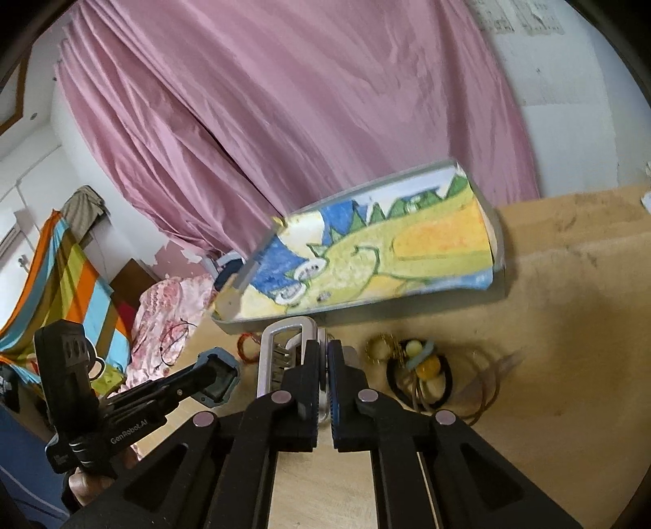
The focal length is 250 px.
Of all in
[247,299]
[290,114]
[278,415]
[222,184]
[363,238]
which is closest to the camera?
[278,415]

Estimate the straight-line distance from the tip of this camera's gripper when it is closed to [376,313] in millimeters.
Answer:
91

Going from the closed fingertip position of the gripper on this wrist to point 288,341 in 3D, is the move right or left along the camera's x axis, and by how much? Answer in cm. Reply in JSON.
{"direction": "left", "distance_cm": 2.2}

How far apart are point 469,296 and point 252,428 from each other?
0.168 meters

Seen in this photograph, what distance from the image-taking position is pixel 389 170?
734 mm

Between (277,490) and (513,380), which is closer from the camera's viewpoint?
(513,380)

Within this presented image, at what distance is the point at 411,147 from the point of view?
0.639 m

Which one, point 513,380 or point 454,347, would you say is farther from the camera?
point 454,347

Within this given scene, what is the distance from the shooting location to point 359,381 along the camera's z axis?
86 mm

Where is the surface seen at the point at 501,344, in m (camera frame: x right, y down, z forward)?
(0.126, 0.043, 0.139)

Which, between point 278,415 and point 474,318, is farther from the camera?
point 474,318

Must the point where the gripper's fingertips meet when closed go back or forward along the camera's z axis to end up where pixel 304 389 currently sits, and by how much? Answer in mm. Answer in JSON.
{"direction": "back", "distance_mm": 45}

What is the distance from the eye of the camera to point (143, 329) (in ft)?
5.320

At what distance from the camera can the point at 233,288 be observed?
0.373 metres

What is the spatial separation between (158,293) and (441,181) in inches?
83.94

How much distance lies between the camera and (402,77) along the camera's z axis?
47.7cm

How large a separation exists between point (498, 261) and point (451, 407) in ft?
0.350

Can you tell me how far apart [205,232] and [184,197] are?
219 millimetres

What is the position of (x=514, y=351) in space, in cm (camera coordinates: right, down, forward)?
(13.2, 4.6, 12.9)

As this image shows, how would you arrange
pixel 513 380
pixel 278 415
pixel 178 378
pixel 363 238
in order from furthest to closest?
pixel 363 238 > pixel 178 378 > pixel 513 380 > pixel 278 415

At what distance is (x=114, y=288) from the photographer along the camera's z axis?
69.77 inches

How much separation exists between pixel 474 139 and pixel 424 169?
0.447 m

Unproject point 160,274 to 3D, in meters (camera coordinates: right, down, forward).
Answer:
(-1.636, -0.097, 2.157)

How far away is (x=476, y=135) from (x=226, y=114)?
797 mm

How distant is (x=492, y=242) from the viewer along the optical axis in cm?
18.4

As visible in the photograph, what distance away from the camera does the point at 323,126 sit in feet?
2.286

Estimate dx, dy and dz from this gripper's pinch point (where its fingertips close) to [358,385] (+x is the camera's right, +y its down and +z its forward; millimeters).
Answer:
(12, 0, -46)
